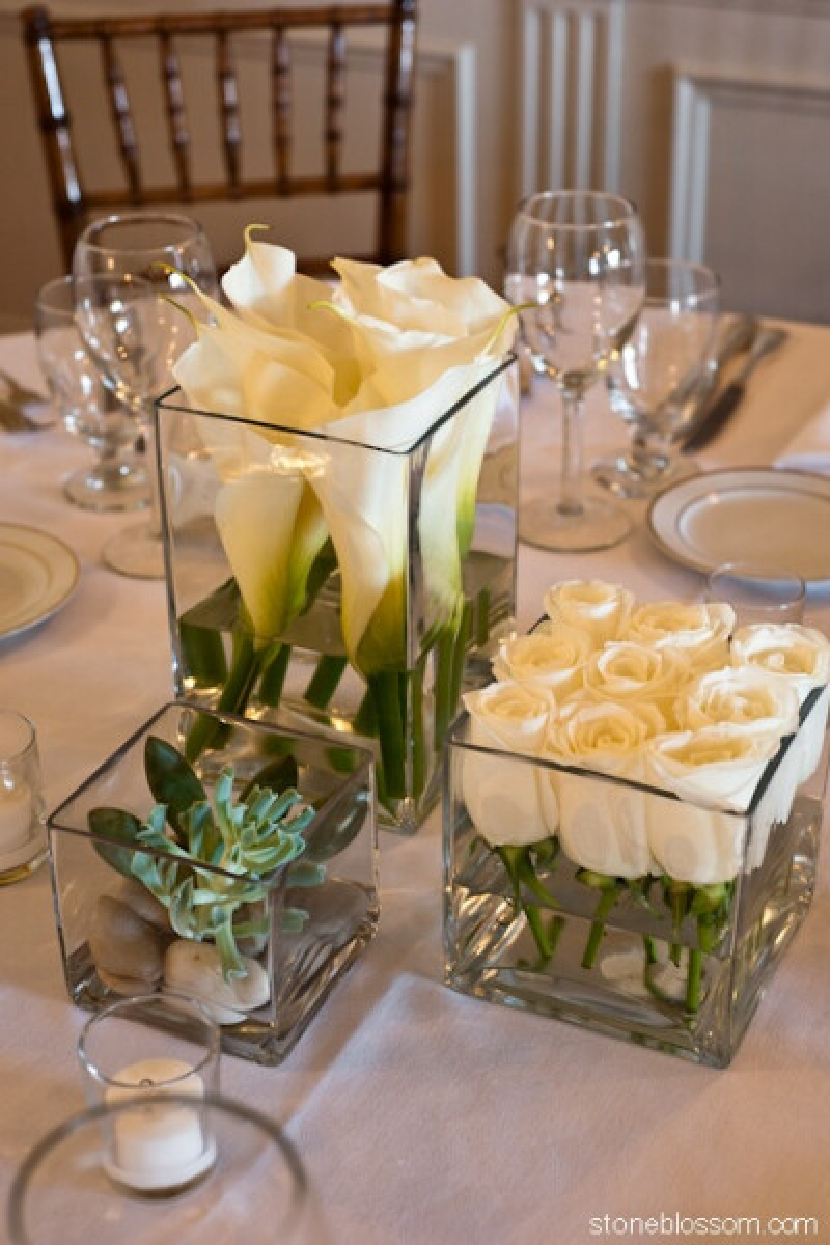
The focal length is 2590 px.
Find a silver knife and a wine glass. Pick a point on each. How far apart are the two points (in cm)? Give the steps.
Silver knife: at (731, 391), depth ≈ 162.8 cm
Wine glass: at (140, 333), depth ≈ 142.9 cm
Difference in the image plane ≈ 35.1 cm
Depth difference = 162.8 − 142.9 = 19.9 cm
Straight-line distance = √(difference in the image plane² + depth difference²) = √(35.1² + 19.9²) = 40.3 cm
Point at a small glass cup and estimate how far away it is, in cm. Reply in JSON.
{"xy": [160, 1075], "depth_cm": 97.7}
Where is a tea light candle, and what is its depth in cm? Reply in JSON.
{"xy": [158, 1127], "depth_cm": 93.2}
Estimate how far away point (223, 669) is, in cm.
122.9
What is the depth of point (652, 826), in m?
1.00
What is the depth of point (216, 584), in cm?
123.3
